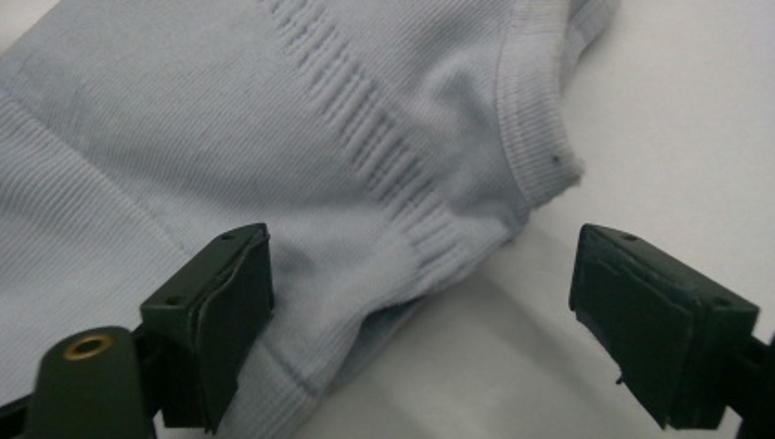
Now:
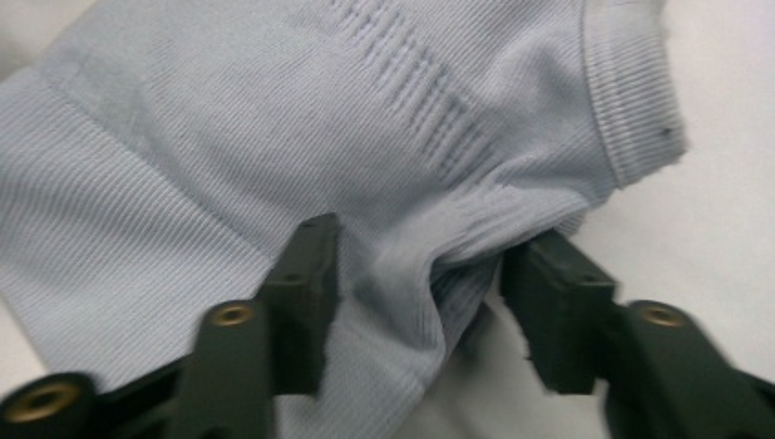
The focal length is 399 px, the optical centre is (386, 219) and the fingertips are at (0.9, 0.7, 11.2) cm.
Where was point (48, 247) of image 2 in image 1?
out of view
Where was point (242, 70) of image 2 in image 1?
[174, 71]
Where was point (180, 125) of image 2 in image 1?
[115, 125]
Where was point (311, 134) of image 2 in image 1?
[242, 138]
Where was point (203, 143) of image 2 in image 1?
[138, 143]
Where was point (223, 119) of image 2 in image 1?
[156, 120]
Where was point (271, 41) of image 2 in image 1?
[206, 42]
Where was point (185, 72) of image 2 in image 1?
[120, 72]
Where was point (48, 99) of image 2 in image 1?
out of view
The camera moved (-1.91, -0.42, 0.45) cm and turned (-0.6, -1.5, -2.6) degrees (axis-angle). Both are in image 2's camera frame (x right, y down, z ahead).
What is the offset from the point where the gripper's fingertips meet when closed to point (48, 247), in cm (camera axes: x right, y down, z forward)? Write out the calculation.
In image 1: out of view, so can't triangulate
Depth ≈ 11.3 cm
Right of the camera = (x - centre x) · depth / focal length = (48 - 386) · 11.3 / 399 = -9.6 cm
Down from the camera = (y - centre y) · depth / focal length = (247 - 219) · 11.3 / 399 = 0.8 cm
From the fingertips = (right, down, depth) - fingertips = (-9.6, 0.8, 11.3) - (0.9, 0.7, 11.2) = (-10.5, 0.1, 0.1) cm
Between the fingers? no
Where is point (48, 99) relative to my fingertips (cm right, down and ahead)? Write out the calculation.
In image 1: out of view, so can't triangulate
Depth ≈ 13.7 cm
Right of the camera = (x - centre x) · depth / focal length = (48 - 386) · 13.7 / 399 = -11.6 cm
Down from the camera = (y - centre y) · depth / focal length = (99 - 219) · 13.7 / 399 = -4.1 cm
From the fingertips = (right, down, depth) - fingertips = (-11.6, -4.1, 13.7) - (0.9, 0.7, 11.2) = (-12.5, -4.8, 2.5) cm
Between the fingers? no
